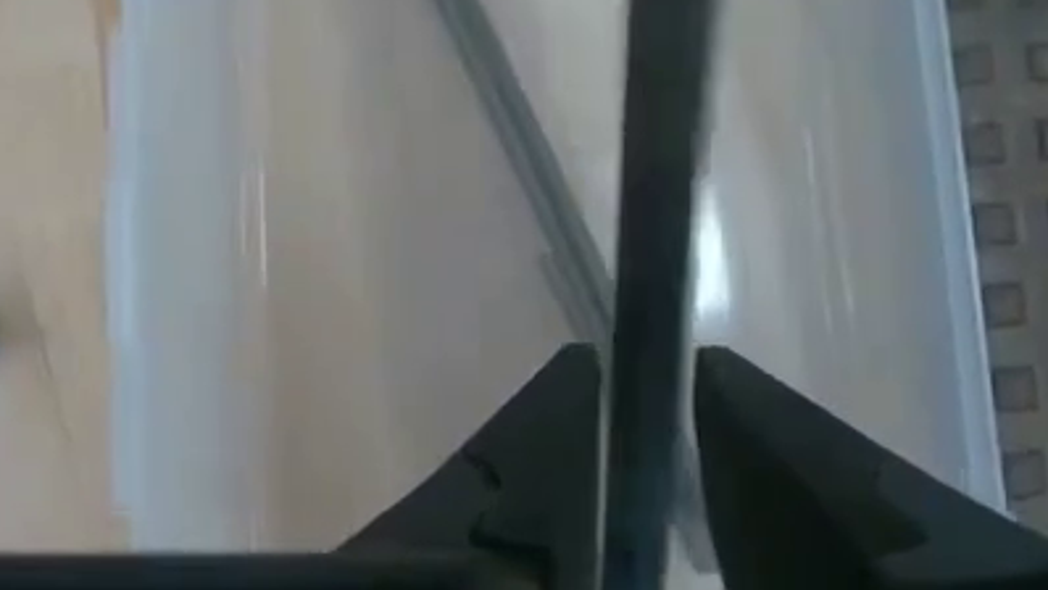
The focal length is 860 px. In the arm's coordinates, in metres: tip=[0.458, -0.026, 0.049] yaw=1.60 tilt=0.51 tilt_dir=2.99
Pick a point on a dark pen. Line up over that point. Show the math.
Dark pen: pixel (659, 148)
Spot straight below the gripper: (649, 377)
Error right in the image ≈ -0.002 m
Error up in the image ≈ 0.025 m
Image right, in the arm's axes = (cos(yaw), sin(yaw)) = (cos(1.60), sin(1.60)) = (-0.029, 1.000)
Image up, in the arm's axes = (-sin(yaw), cos(yaw)) = (-1.000, -0.029)
Move = error right × image right + error up × image up = -0.002 × (-0.029, 1.000) + 0.025 × (-1.000, -0.029) = (-0.025, -0.003) m
Goal = tip + move = (0.458, -0.026) + (-0.025, -0.003) = (0.433, -0.029) m
Length of the move = √((-0.025)² + (-0.003)²) = 0.025 m
Lined up before moving (within 0.02 m)? 0.025 ≥ 0.02, so no
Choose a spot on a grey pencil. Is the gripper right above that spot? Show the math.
Grey pencil: pixel (509, 114)
Spot straight below the gripper: (649, 377)
Error right in the image ≈ -0.017 m
Error up in the image ≈ 0.049 m
Image right, in the arm's axes = (cos(yaw), sin(yaw)) = (cos(1.60), sin(1.60)) = (-0.029, 1.000)
Image up, in the arm's axes = (-sin(yaw), cos(yaw)) = (-1.000, -0.029)
Move = error right × image right + error up × image up = -0.017 × (-0.029, 1.000) + 0.049 × (-1.000, -0.029) = (-0.049, -0.018) m
Goal = tip + move = (0.458, -0.026) + (-0.049, -0.018) = (0.409, -0.044) m
Length of the move = √((-0.049)² + (-0.018)²) = 0.052 m
Lined up (within 0.02 m)? 0.052 ≥ 0.02, so no
